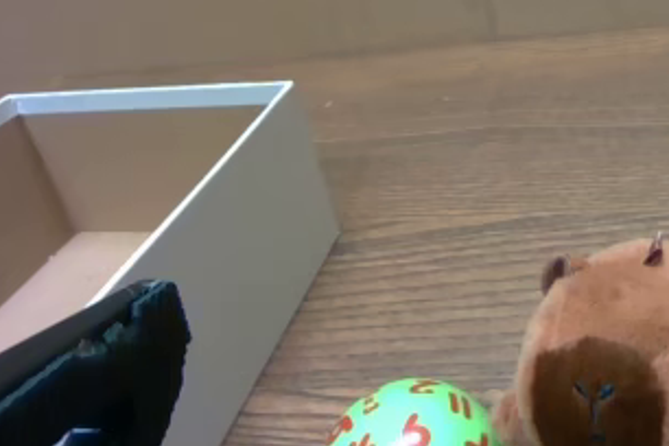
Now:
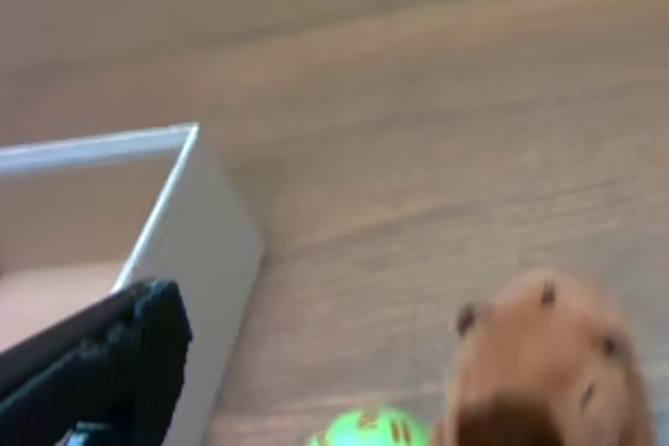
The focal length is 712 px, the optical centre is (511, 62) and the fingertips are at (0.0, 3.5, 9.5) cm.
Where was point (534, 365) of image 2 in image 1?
[633, 316]
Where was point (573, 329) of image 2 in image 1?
out of view
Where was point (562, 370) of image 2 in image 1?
out of view
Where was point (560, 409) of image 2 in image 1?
[664, 371]
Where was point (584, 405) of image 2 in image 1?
out of view
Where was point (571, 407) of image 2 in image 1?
out of view
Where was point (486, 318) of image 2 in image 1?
[578, 268]
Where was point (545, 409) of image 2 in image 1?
[645, 366]
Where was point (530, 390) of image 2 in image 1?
[627, 342]
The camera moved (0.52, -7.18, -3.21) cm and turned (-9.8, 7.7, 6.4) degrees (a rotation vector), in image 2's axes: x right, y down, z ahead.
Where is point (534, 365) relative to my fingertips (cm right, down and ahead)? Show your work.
In image 1: (633, 316)
Lens distortion: small
Without the rotation = (633, 316) rotated by (9.8, -7.7, -6.4) degrees = (552, 174)
Disparity in y = 174 − 365 = -191 px
Pixels from centre = 174 − 62 = 112 px
Depth = (focal length × move down − pixels from centre × move ahead) ÷ disparity = (712 × (-7.18) − 112 × (-3.21)) ÷ (-191) = (-5112.16 − (-359.52)) ÷ (-191) = -4752.64 ÷ (-191) = 24.9 cm
Right of the camera = (x − centre x) × depth ÷ focal length = (534 − 511) × 24.9 ÷ 712 = 0.8 cm
Down from the camera = (y − centre y) × depth ÷ focal length = (365 − 62) × 24.9 ÷ 712 = 10.6 cm
Offset = (right, down, depth) − fingertips = (0.8, 10.6, 24.9) − (0.0, 3.5, 9.5) = (0.8, 7.1, 15.4) cm
Would closing now pinch that exact spot? no
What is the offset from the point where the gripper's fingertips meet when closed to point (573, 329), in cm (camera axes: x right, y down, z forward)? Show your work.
In image 1: out of view, so can't triangulate
Estimated depth ≈ 26.2 cm
Right of the camera = (x − centre x) × depth ÷ focal length = (573 − 511) × 26.2 ÷ 712 = 2.3 cm
Down from the camera = (y − centre y) × depth ÷ focal length = (329 − 62) × 26.2 ÷ 712 = 9.8 cm
Offset = (right, down, depth) − fingertips = (2.3, 9.8, 26.2) − (0.0, 3.5, 9.5) = (2.3, 6.3, 16.7) cm
Would closing now pinch that exact spot? no
